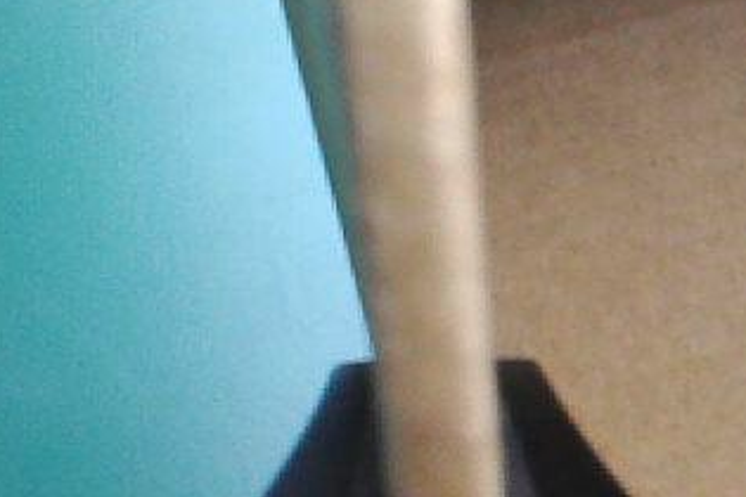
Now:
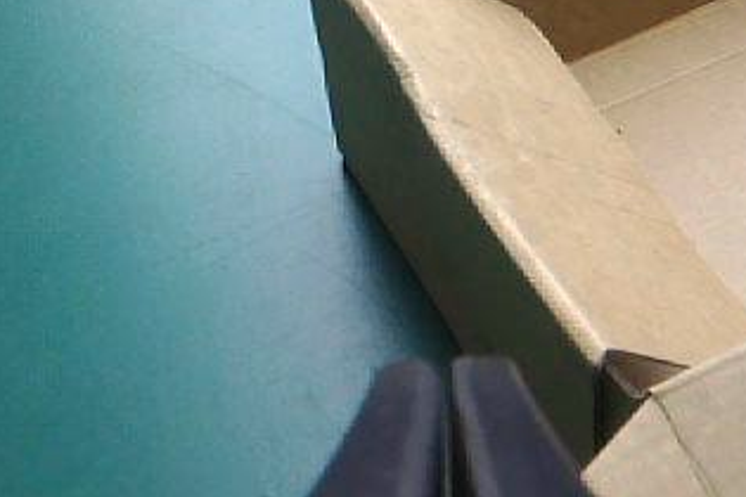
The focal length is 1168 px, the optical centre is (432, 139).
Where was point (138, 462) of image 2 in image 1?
out of view
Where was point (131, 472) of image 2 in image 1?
out of view
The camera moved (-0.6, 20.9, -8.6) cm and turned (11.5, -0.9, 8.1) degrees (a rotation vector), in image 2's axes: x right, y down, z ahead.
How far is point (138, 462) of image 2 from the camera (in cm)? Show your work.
In image 1: out of view, so can't triangulate
Depth by eye: about 33.6 cm
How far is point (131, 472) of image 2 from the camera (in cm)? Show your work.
In image 1: out of view, so can't triangulate
Depth by eye: about 33.5 cm
